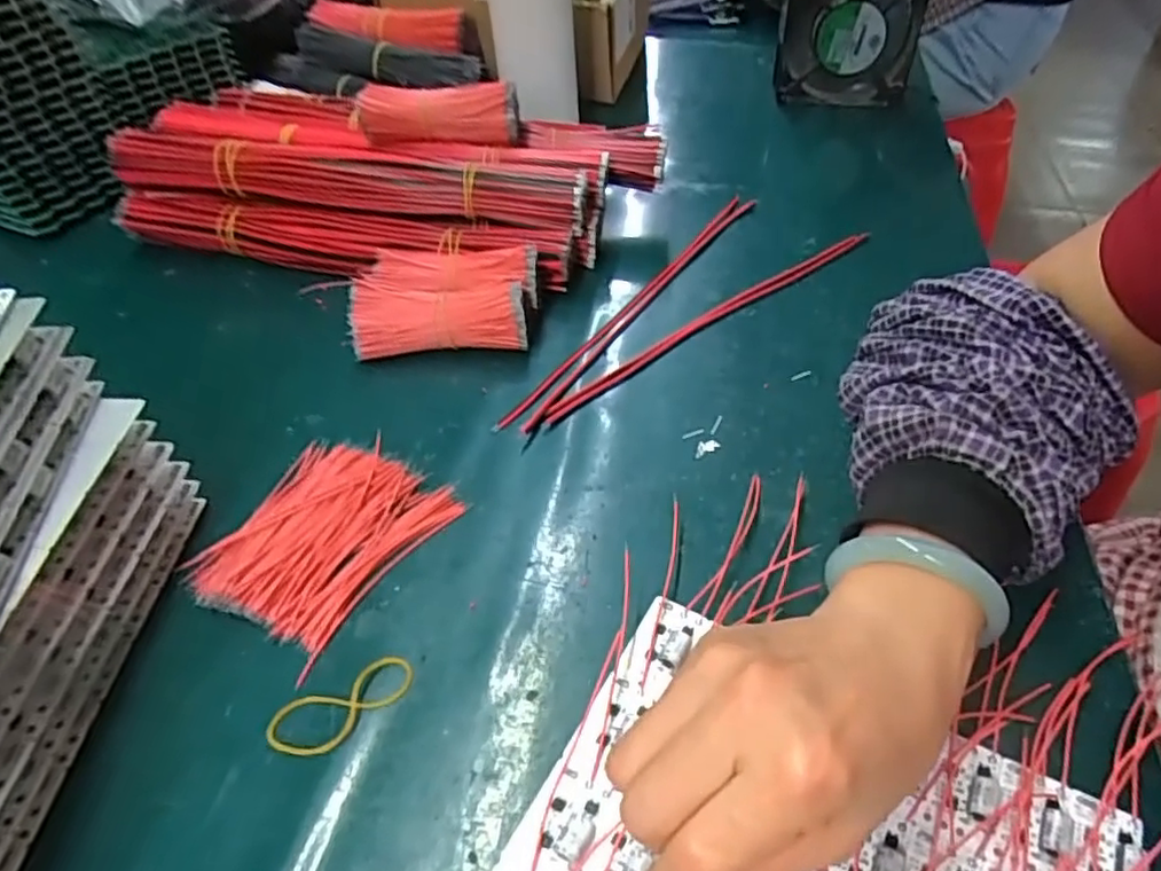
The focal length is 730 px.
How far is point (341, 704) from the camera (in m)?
0.288
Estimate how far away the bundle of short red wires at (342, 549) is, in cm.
34.3
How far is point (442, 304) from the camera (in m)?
0.421
